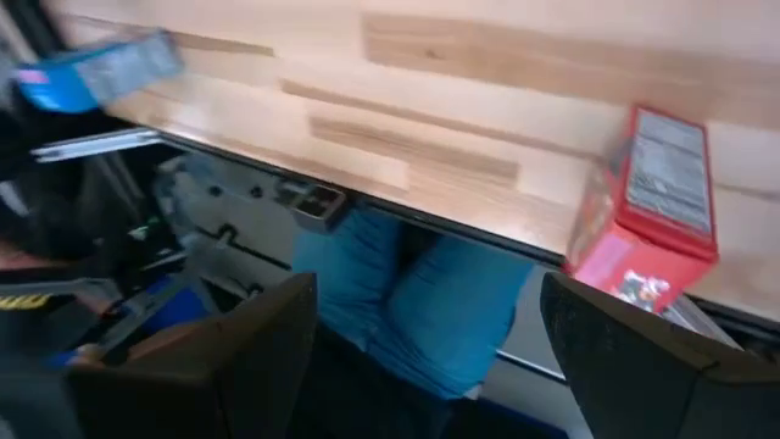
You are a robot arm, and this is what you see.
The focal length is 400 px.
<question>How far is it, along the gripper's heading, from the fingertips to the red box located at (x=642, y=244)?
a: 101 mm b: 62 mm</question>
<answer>b</answer>
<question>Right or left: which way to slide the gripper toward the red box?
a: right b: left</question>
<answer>a</answer>
